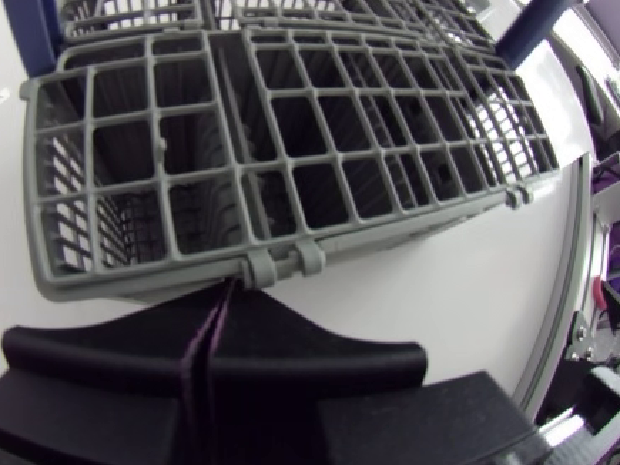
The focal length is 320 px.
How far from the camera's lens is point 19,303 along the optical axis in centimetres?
13.4

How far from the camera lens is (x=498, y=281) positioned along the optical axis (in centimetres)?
25.4

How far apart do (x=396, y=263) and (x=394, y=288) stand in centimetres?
1.8

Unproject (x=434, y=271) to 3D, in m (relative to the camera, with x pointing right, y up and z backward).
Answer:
(0.094, -0.031, -0.232)

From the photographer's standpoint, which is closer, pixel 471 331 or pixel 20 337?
pixel 20 337

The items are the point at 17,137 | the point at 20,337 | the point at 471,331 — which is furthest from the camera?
the point at 471,331

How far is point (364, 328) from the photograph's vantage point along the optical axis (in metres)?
0.203

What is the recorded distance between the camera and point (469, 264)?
9.68 inches

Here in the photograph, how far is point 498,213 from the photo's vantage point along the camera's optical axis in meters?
0.275

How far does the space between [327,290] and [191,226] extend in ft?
0.304

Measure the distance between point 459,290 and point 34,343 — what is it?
0.854ft

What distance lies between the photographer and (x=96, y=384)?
0.034 m

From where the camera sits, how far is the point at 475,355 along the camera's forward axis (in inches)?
8.96

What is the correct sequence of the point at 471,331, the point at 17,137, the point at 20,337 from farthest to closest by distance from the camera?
1. the point at 471,331
2. the point at 17,137
3. the point at 20,337

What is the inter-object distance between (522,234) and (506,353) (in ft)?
0.384

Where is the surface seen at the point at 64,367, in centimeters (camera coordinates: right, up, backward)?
(-3.3, -2.0, -3.3)

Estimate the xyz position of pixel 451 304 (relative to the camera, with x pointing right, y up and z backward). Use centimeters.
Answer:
(11.1, -5.6, -23.0)

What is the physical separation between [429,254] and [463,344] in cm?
7.9

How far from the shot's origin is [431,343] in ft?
0.710

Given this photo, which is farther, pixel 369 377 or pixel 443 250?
pixel 443 250

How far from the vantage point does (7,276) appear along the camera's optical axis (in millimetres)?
135

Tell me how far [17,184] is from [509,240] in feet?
1.345

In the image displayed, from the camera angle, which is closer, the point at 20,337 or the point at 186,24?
the point at 20,337
